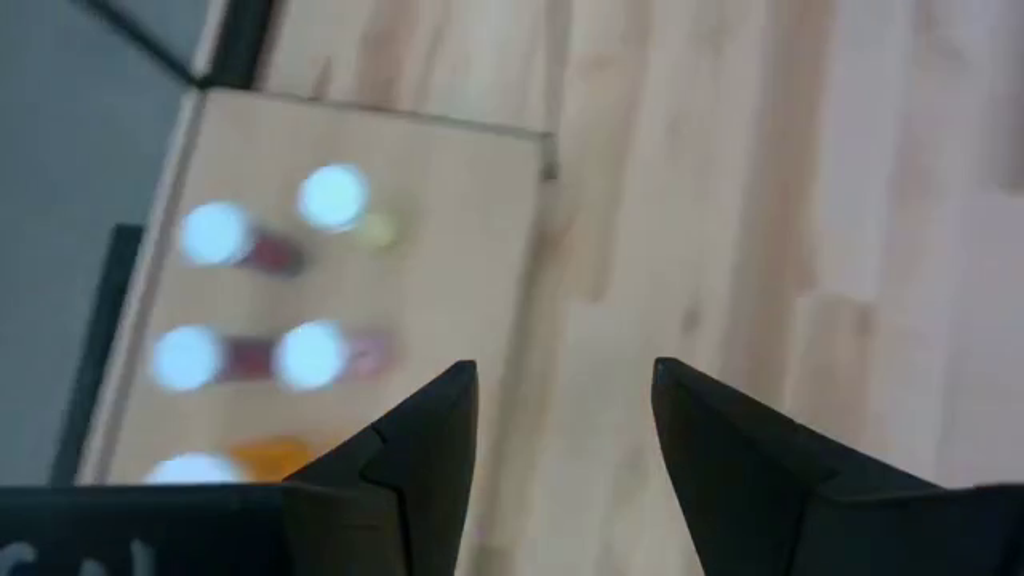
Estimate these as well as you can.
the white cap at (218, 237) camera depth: 8.4 inches
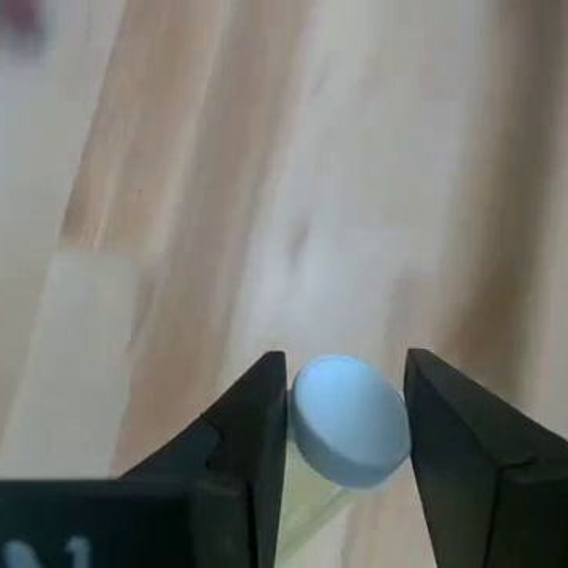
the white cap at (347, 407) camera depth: 3.9 inches
